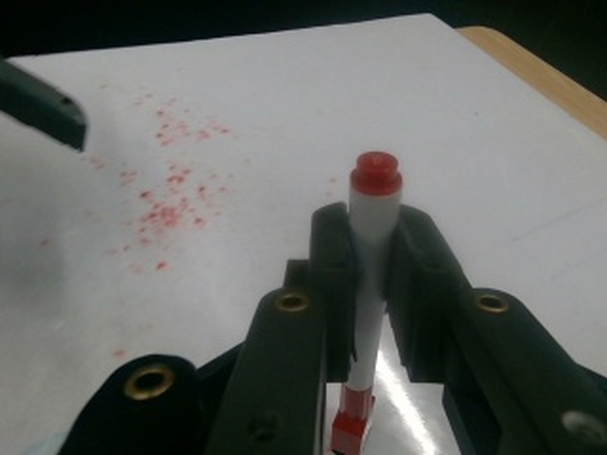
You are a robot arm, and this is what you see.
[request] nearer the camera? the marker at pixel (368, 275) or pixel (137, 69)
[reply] The marker at pixel (368, 275) is closest.
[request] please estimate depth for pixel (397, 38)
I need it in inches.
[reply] Roughly 15.3 in from the viewpoint.
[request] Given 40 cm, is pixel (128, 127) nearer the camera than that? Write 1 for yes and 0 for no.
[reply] 1
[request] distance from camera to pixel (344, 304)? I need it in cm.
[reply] Somewhere near 7.8 cm.
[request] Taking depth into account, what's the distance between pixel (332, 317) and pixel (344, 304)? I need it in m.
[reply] Around 0.003 m, point to point.
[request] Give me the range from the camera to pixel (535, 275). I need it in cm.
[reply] Around 21.7 cm.
